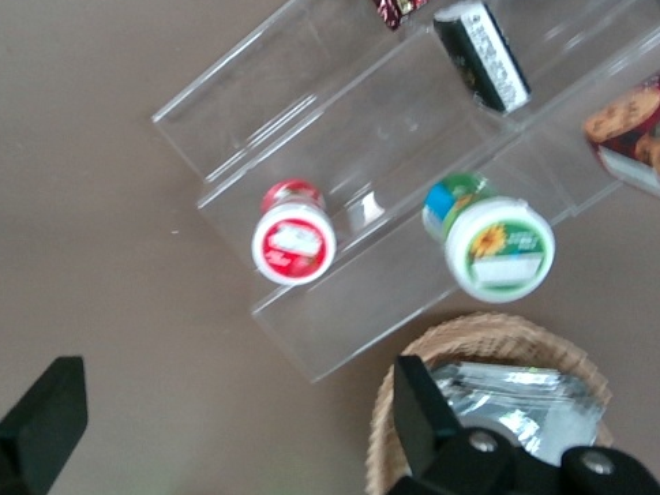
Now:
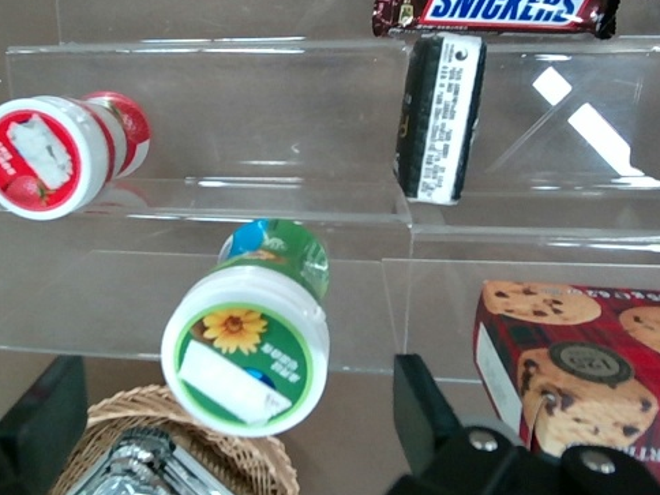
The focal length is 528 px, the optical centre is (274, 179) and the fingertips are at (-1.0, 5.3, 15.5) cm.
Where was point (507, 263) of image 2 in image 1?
[583, 103]
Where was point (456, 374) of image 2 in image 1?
[605, 187]
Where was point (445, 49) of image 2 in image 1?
[465, 23]
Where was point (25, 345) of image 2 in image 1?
[346, 356]
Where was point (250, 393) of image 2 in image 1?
[518, 267]
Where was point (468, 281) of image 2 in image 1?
[571, 133]
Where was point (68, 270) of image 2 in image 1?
[344, 296]
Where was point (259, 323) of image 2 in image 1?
[498, 232]
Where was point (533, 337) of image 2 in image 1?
[634, 136]
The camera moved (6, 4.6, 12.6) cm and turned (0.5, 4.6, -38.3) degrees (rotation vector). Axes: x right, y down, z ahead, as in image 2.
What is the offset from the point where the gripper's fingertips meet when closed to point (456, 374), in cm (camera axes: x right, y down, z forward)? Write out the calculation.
Same point in image 1: (605, 187)
Lens distortion: small, but the shift is too small to rely on once the turn is undone
Depth ≈ 25.4 cm
Right of the camera = (x - centre x) * depth / focal length = (456 - 274) * 25.4 / 528 = 8.8 cm
Down from the camera = (y - centre y) * depth / focal length = (374 - 179) * 25.4 / 528 = 9.4 cm
From the fingertips = (right, down, depth) - fingertips = (8.8, 9.4, 25.4) - (-1.0, 5.3, 15.5) = (9.8, 4.1, 9.9) cm
Would closing now pinch that exact spot? no
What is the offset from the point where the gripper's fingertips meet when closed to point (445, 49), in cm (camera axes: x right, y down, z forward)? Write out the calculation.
Same point in image 1: (465, 23)
Lens distortion: small
Without the rotation = (465, 23) rotated by (-0.5, -4.6, 38.3) degrees = (473, 166)
Parallax in y = 166 - 49 = 117 px
Pixels from centre = 166 - 179 = -13 px
Depth = (focal length * move down - pixels from centre * move ahead) / parallax = (528 * 4.6 - (-13) * 12.6) / 117 = (2428.8 - (-163.8)) / 117 = 2592.6 / 117 = 22.2 cm
Right of the camera = (x - centre x) * depth / focal length = (445 - 274) * 22.2 / 528 = 7.2 cm
Down from the camera = (y - centre y) * depth / focal length = (49 - 179) * 22.2 / 528 = -5.5 cm
From the fingertips = (right, down, depth) - fingertips = (7.2, -5.5, 22.2) - (-1.0, 5.3, 15.5) = (8.2, -10.8, 6.7) cm
Would closing now pinch that exact spot? no
